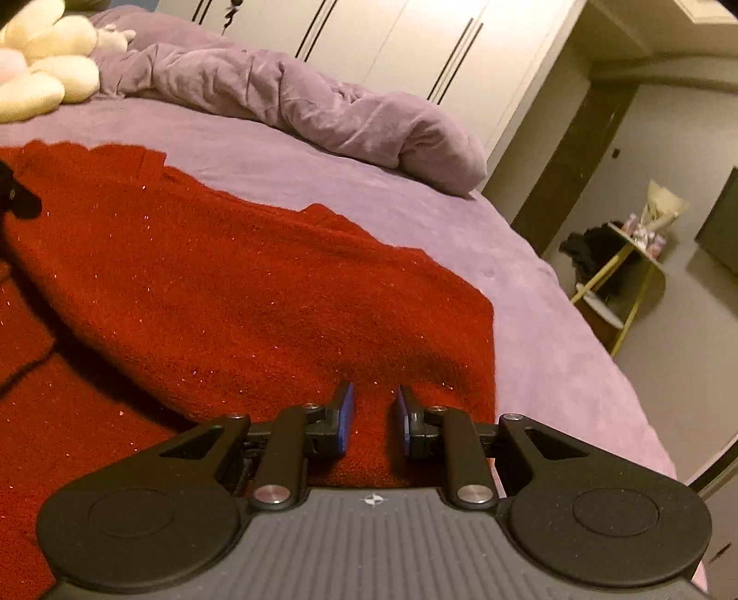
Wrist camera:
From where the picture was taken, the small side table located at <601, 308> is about 64 in away.
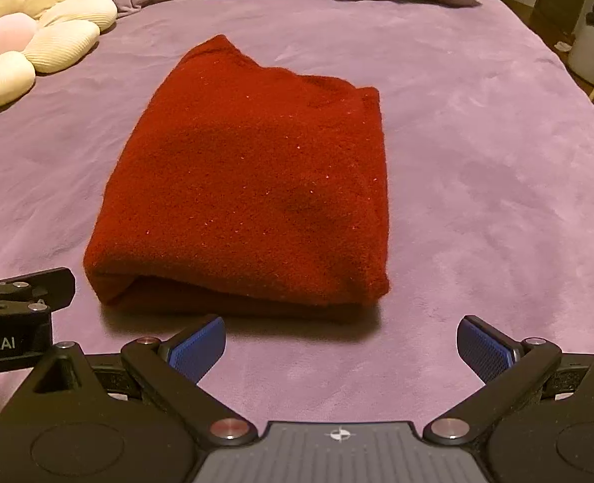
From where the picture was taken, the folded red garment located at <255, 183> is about 10 in away.
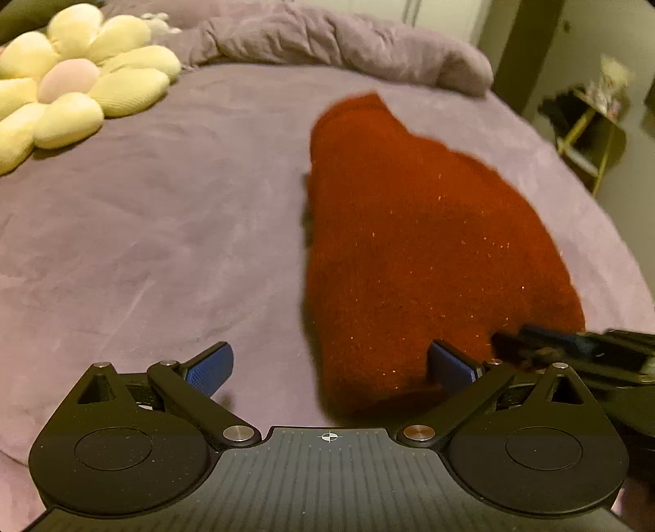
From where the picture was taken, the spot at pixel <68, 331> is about 7 in away.
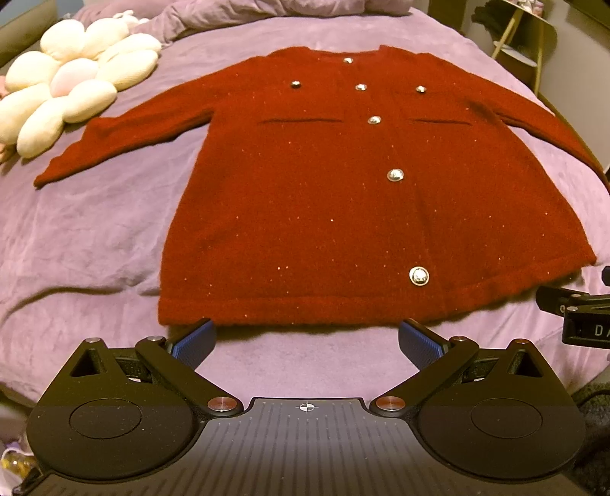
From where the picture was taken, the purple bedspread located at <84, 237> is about 11 in away.
